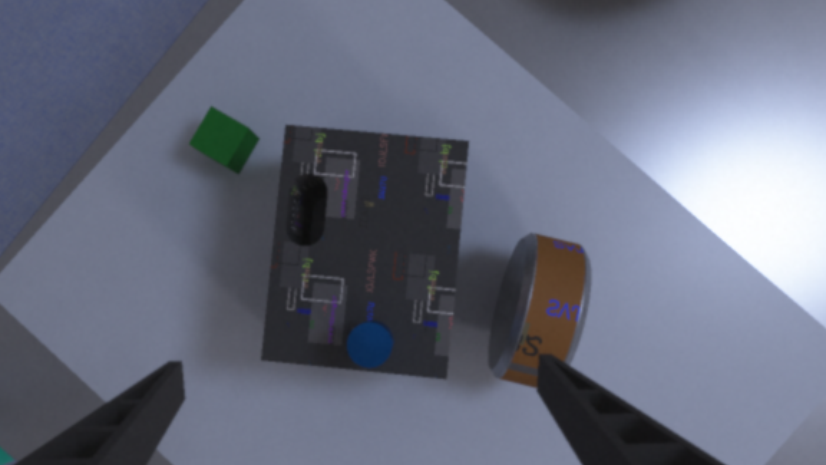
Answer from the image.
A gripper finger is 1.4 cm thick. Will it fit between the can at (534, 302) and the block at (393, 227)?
Yes.
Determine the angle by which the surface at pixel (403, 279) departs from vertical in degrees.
90
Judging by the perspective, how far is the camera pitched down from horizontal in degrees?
84
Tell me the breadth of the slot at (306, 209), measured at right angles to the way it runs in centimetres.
2.0
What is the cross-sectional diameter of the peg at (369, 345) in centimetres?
2.2
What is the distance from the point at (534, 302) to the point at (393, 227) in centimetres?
8.1
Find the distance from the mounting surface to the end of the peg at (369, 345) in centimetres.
2.5
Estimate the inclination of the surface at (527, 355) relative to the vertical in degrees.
55
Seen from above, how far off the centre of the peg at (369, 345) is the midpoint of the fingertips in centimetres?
0.9
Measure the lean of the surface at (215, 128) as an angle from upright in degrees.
90
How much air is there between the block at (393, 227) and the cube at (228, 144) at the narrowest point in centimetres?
3.5
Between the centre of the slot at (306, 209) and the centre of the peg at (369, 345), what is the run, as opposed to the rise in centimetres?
7.6
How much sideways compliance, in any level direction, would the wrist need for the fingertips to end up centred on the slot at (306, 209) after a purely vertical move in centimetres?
7.7
